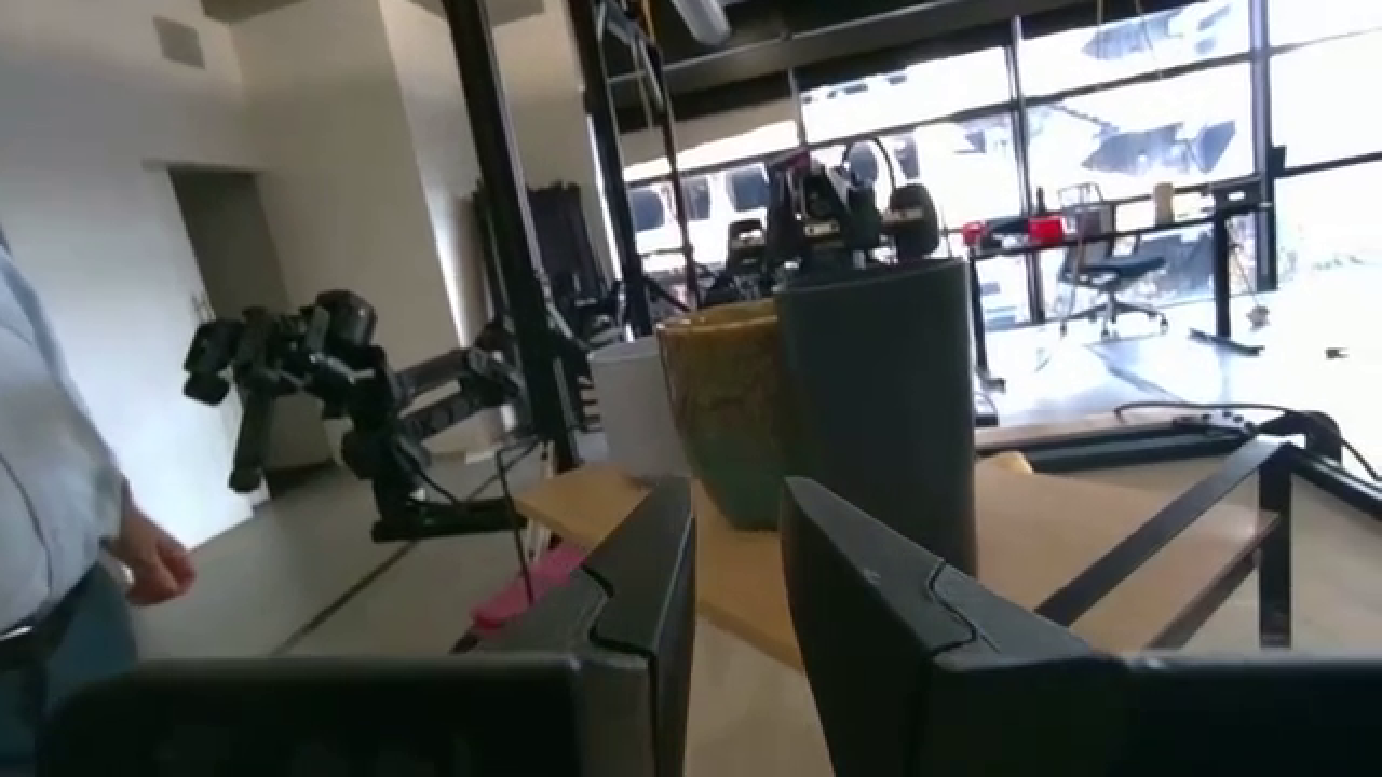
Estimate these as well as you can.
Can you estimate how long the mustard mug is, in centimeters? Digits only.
12.4
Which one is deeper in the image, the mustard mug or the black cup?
mustard mug
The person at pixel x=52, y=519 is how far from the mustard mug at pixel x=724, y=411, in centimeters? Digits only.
65.0
